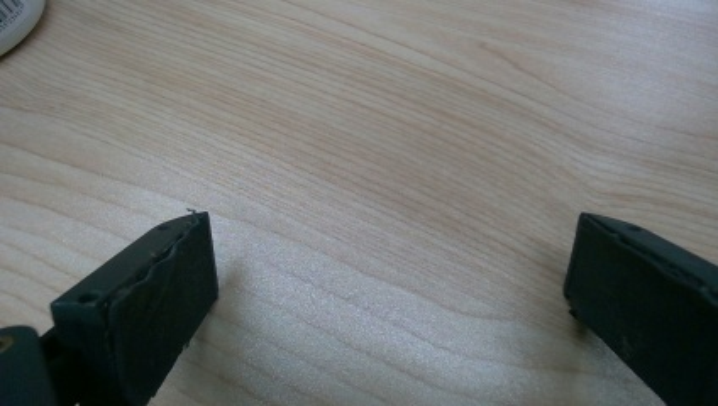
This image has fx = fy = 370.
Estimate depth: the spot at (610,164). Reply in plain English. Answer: The spot at (610,164) sits 115 mm from the camera.
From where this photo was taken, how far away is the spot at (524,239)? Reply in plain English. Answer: In camera coordinates, the spot at (524,239) has a depth of 103 mm.
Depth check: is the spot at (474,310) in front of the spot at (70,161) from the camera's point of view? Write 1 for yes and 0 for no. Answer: 1
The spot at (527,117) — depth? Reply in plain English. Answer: Measured from the camera, the spot at (527,117) is 123 mm away.
